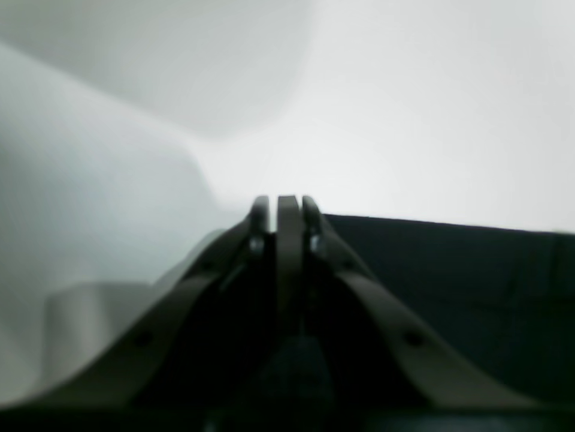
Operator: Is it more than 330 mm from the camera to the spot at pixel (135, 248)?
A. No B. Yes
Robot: A
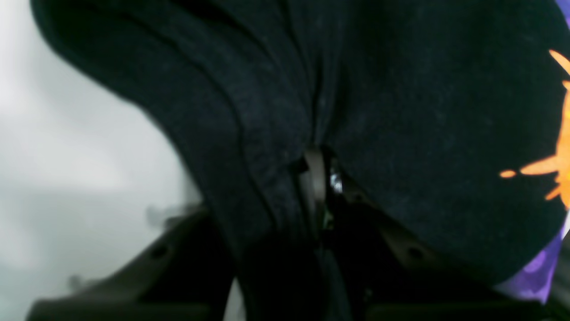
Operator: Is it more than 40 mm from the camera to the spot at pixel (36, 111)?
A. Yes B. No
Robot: A
